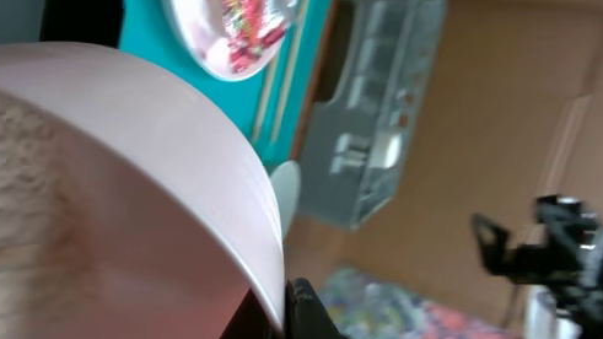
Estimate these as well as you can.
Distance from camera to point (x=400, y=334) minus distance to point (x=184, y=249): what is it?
983 mm
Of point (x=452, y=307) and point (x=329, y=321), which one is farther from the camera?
point (x=452, y=307)
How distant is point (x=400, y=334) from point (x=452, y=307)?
157 mm
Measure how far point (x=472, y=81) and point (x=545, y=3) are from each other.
235 mm
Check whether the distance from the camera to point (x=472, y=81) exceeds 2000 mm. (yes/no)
no
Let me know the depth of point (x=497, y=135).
1024 mm
